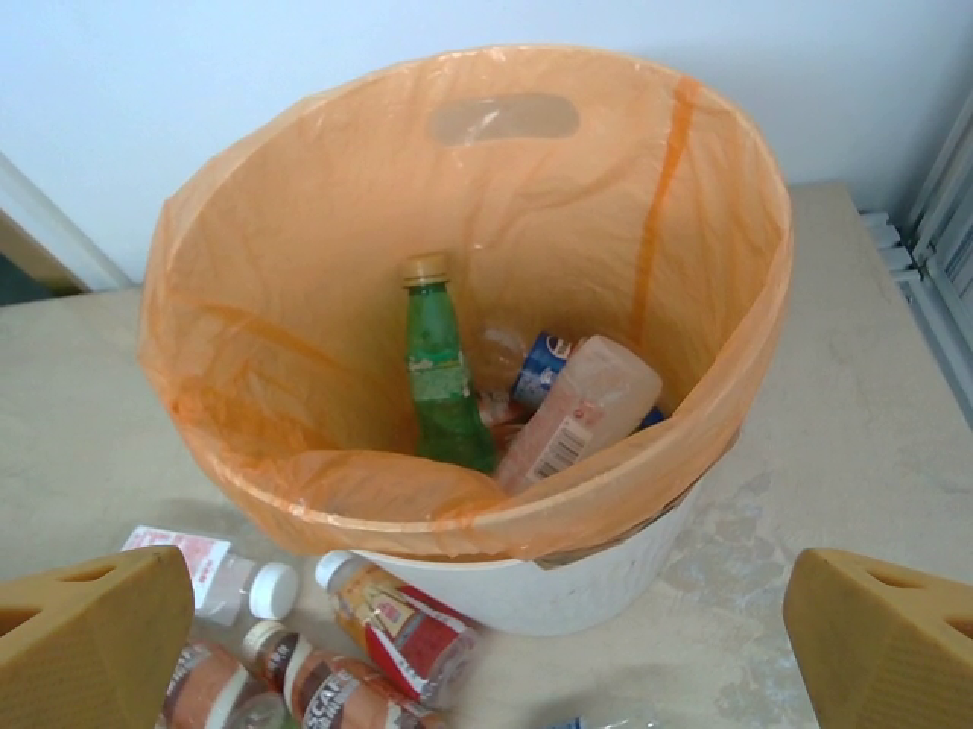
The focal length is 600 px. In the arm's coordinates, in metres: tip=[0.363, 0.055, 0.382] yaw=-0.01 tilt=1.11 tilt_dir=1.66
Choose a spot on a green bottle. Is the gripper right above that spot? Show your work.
Green bottle: pixel (441, 380)
Going straight down, the gripper lands: below the picture
Error right in the picture ≈ -0.073 m
Error up in the picture ≈ 0.187 m
Picture right, in the arm's axes = (cos(yaw), sin(yaw)) = (cos(-0.01), sin(-0.01)) = (1.000, -0.010)
Picture up, in the arm's axes = (-sin(yaw), cos(yaw)) = (0.010, 1.000)
Move = error right · picture right + error up · picture up = -0.073 · (1.000, -0.010) + 0.187 · (0.010, 1.000) = (-0.071, 0.188) m
Goal = tip + move = (0.363, 0.055) + (-0.071, 0.188) = (0.292, 0.243) m
Length of the move = √((-0.071)² + 0.188²) = 0.201 m
Lined up (within 0.02 m)? 0.201 ≥ 0.02, so no
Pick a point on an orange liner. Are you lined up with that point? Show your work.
Orange liner: pixel (456, 517)
Going straight down, the gripper lands: below the picture
Error right in the picture ≈ -0.023 m
Error up in the picture ≈ 0.038 m
Picture right, in the arm's axes = (cos(yaw), sin(yaw)) = (cos(-0.01), sin(-0.01)) = (1.000, -0.010)
Picture up, in the arm's axes = (-sin(yaw), cos(yaw)) = (0.010, 1.000)
Move = error right · picture right + error up · picture up = -0.023 · (1.000, -0.010) + 0.038 · (0.010, 1.000) = (-0.023, 0.038) m
Goal = tip + move = (0.363, 0.055) + (-0.023, 0.038) = (0.340, 0.093) m
Length of the move = √((-0.023)² + 0.038²) = 0.044 m
Lined up (within 0.02 m)? 0.044 ≥ 0.02, so no
